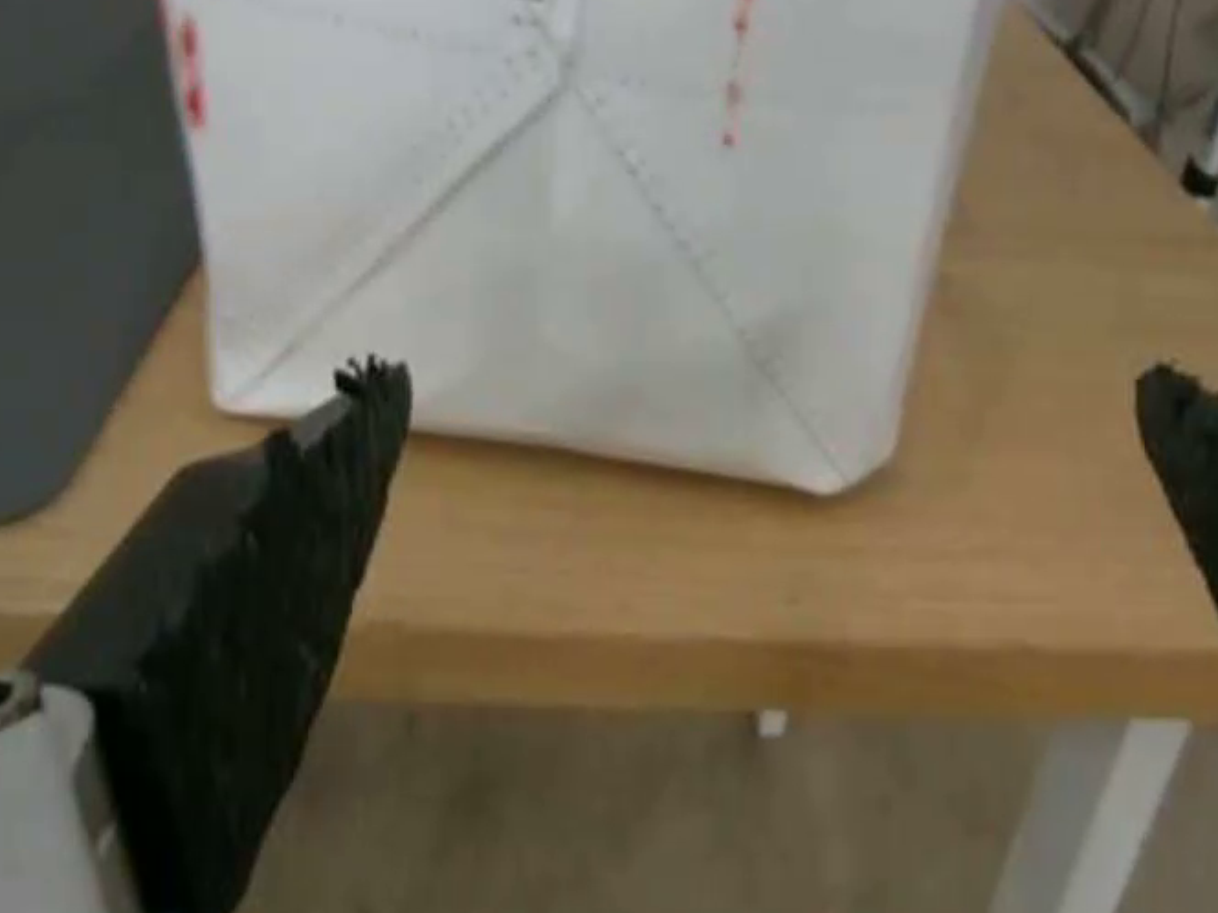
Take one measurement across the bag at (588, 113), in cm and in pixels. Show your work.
Real size ≈ 20.9 cm
Opposite edges: (184, 113), (969, 113)
Apparent size = 969 - 184 = 785 px
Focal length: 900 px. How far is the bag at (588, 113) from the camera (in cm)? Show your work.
Distance = focal length · real size / apparent size = 900 · 20.9 / 785 = 24.0 cm
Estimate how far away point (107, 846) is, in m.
0.07
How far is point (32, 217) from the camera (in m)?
0.33
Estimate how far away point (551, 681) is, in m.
0.24
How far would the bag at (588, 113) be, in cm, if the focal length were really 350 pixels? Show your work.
Distance = focal length · real size / apparent size = 350 · 20.9 / 785 = 9.3 cm
